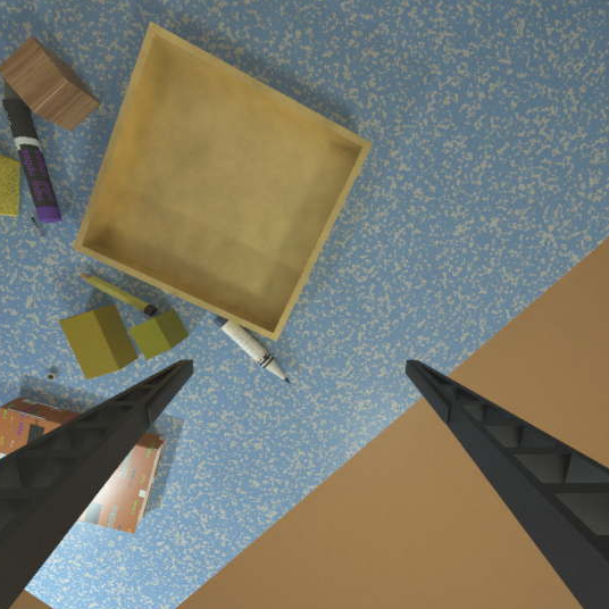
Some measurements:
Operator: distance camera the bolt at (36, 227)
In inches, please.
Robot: 11.8 inches
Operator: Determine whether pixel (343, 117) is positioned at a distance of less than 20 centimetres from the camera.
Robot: no
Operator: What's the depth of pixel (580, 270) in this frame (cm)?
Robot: 107.8 centimetres
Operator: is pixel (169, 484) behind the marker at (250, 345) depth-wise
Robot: yes
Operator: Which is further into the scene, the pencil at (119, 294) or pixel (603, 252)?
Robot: pixel (603, 252)
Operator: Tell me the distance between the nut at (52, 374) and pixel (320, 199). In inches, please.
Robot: 14.1 inches
